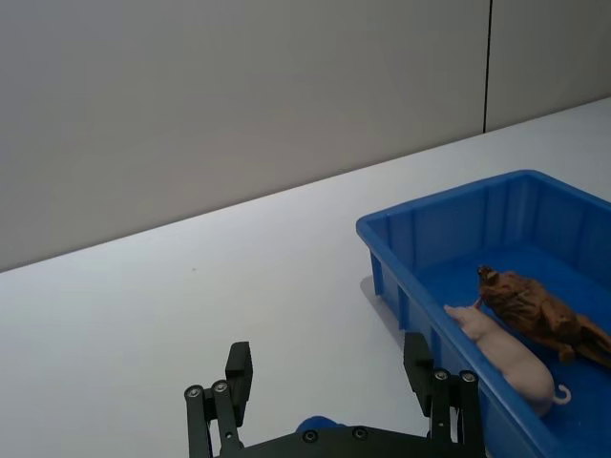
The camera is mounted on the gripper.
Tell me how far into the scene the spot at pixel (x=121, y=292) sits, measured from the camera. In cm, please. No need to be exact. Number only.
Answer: 39
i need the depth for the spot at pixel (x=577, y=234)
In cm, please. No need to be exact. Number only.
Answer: 30
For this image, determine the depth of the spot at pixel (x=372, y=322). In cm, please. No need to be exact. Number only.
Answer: 32
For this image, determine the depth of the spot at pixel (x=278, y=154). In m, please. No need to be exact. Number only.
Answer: 0.54
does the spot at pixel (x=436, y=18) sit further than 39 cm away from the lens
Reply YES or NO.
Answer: YES
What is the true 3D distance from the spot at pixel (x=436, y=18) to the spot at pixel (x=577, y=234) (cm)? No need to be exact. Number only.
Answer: 37
